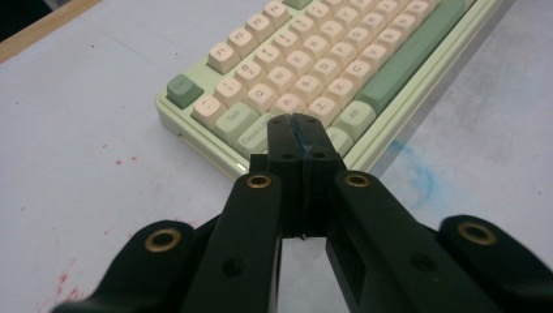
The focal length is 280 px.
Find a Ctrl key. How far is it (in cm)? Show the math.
Position in the image: (185, 91)
Edge pixels: (174, 102), (191, 81)
Size in the image = √((191 − 174)² + (102 − 81)²) = 27 px
Actual size ≈ 1.8 cm
Depth = focal length × actual size / size in the image = 280 × 1.8 / 27 = 18.7 cm
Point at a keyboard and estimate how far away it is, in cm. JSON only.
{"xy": [342, 61], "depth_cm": 18.7}
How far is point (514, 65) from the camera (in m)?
0.20
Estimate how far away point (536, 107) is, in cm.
18.0
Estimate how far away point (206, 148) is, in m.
0.17
